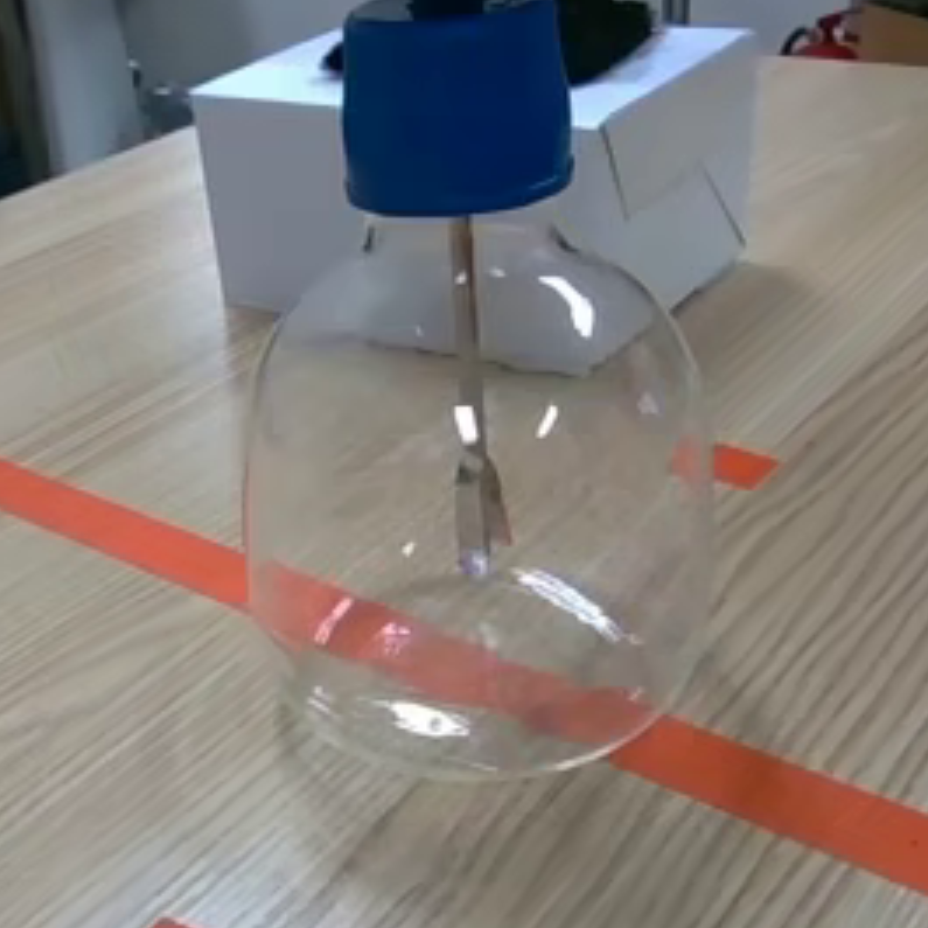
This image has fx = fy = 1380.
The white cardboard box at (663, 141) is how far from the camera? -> 41.6 centimetres
